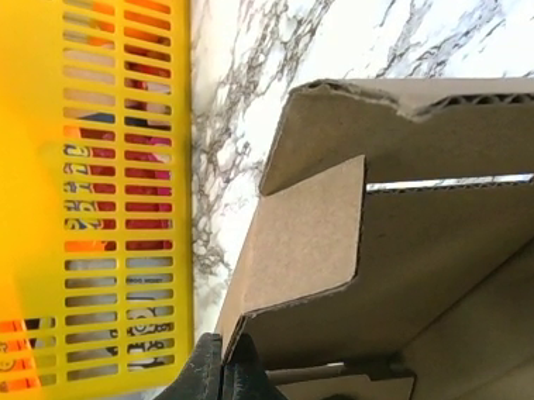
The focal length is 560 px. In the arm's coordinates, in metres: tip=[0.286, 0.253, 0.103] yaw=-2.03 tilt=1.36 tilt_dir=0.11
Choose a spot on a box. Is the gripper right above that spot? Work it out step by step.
Box: pixel (471, 238)
Going straight down, the gripper lands at: (481, 343)
Gap right in the picture: about 0.025 m
Gap up in the picture: about 0.029 m
Picture right, in the arm's axes = (cos(yaw), sin(yaw)) = (cos(-2.03), sin(-2.03)) = (-0.443, -0.896)
Picture up, in the arm's axes = (-sin(yaw), cos(yaw)) = (0.896, -0.443)
Move = gap right * picture right + gap up * picture up = 0.025 * (-0.443, -0.896) + 0.029 * (0.896, -0.443) = (0.015, -0.035) m
Goal = tip + move = (0.286, 0.253) + (0.015, -0.035) = (0.301, 0.218) m
Distance to move = sqrt(0.015^2 + (-0.035)^2) = 0.038 m
Lined up (within 0.02 m)? 0.038 >= 0.02, so no
